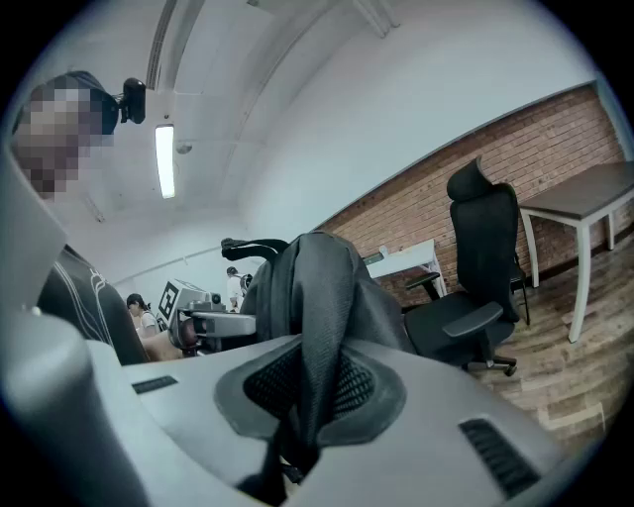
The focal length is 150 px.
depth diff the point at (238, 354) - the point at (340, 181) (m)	-1.44
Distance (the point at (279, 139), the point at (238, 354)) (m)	2.57
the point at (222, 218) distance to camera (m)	3.07
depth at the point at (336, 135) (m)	1.33
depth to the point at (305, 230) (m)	2.10
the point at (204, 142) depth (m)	1.61
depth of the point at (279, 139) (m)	1.85
